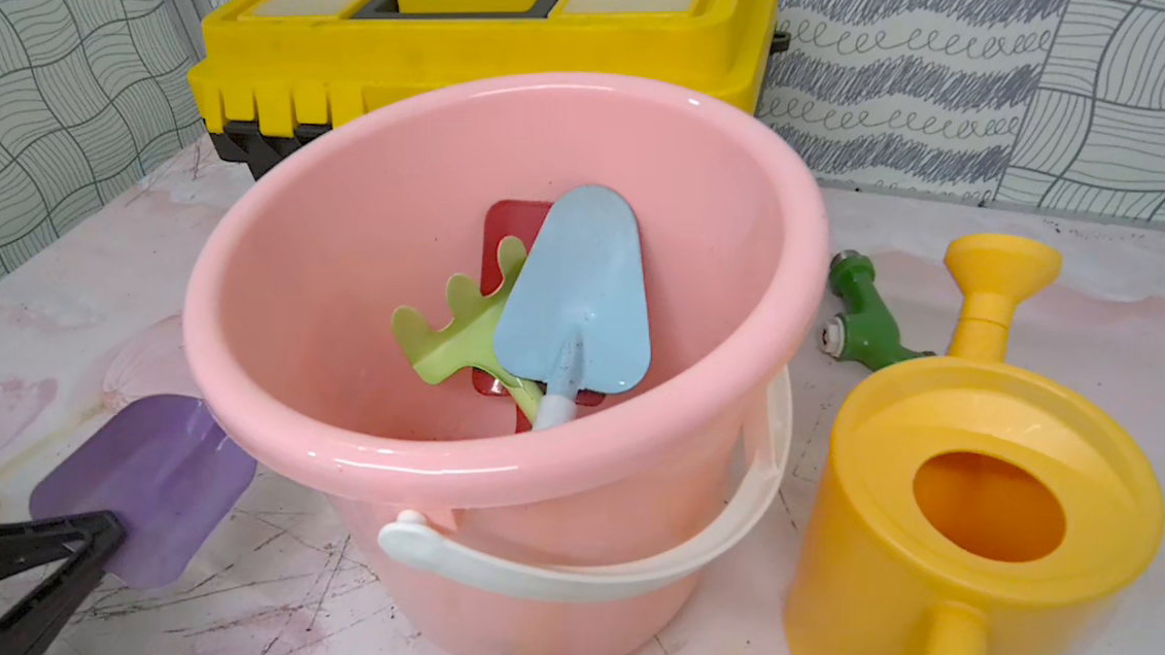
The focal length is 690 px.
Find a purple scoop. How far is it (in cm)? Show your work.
Pixel: (158, 468)
Edges: (90, 438), (211, 531)
Size in pixels = sqrt((211 - 90)**2 + (531 - 438)**2) = 153 px
True size ~ 7.3 cm
Depth = focal length * true size / size in pixels = 690 * 7.3 / 153 = 32.9 cm
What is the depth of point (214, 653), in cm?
35.0
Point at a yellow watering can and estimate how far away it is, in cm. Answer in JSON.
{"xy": [988, 511], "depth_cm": 23.8}
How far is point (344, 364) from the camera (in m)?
0.316
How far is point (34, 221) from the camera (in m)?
0.688
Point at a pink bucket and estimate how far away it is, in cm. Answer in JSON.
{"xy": [542, 541], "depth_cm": 19.8}
